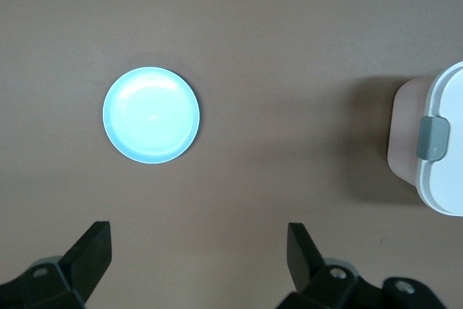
The light blue plate @ (150, 105) is located 0.449 m from the end effector's fingertips.
